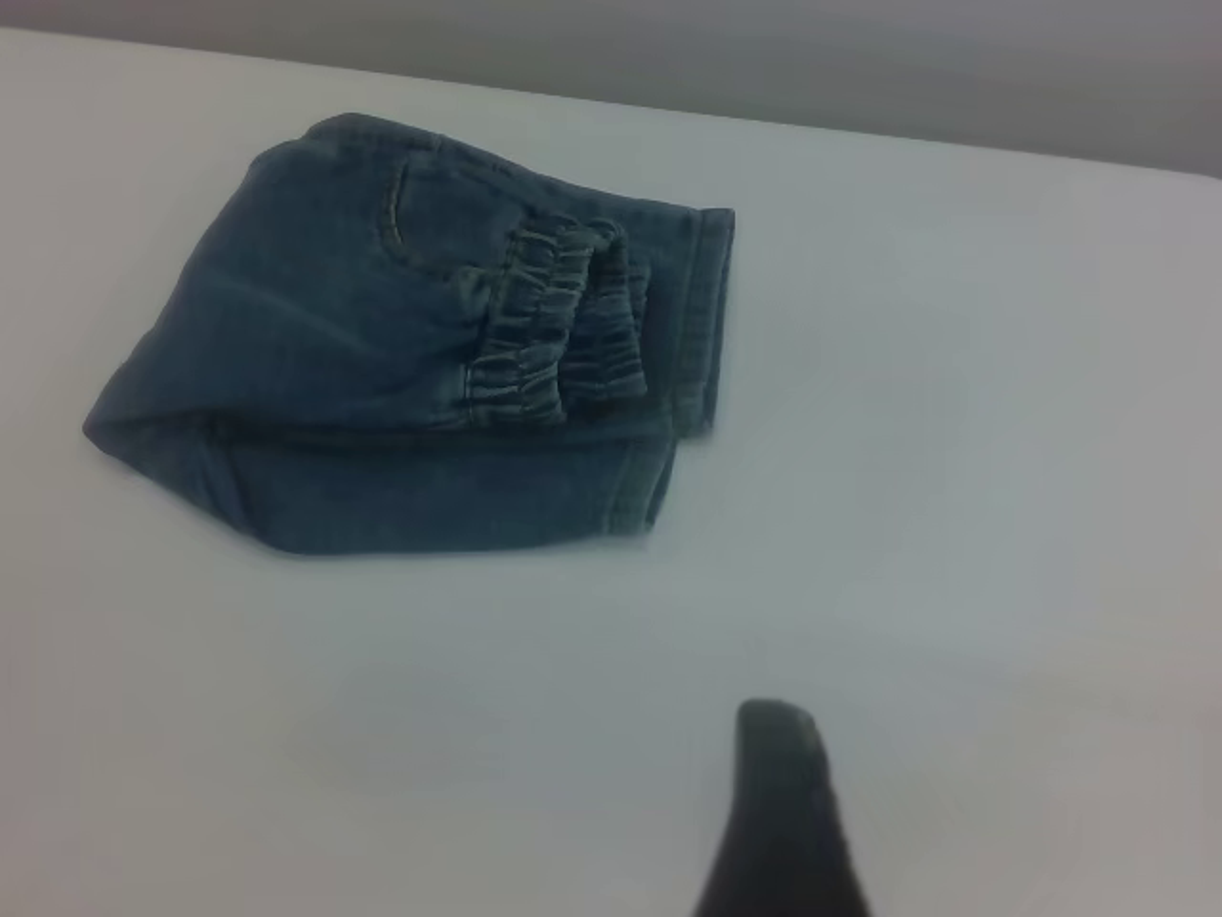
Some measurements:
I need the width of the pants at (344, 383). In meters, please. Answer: About 0.273 meters.
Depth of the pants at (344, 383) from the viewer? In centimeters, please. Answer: Its depth is about 54.8 centimeters.
